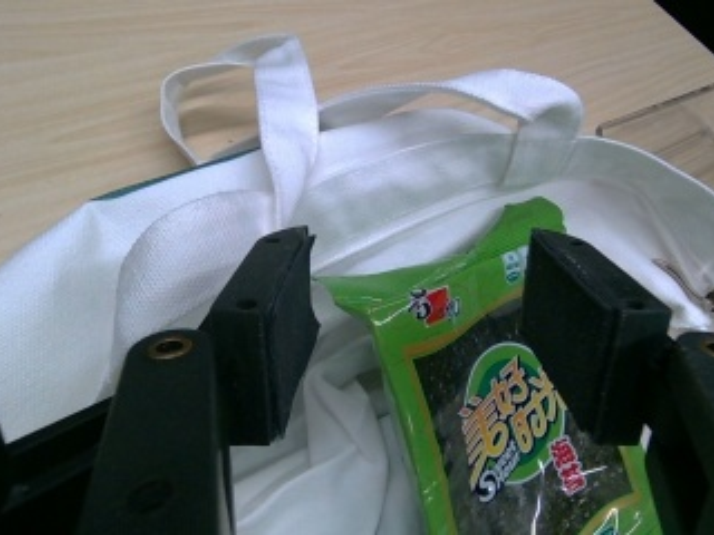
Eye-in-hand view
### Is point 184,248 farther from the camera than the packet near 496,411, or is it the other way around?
packet near 496,411

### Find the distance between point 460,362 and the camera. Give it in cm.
16.4

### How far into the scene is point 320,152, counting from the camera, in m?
0.179

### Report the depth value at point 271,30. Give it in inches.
13.0

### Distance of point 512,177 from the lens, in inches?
7.7

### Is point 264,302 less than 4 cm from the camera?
No

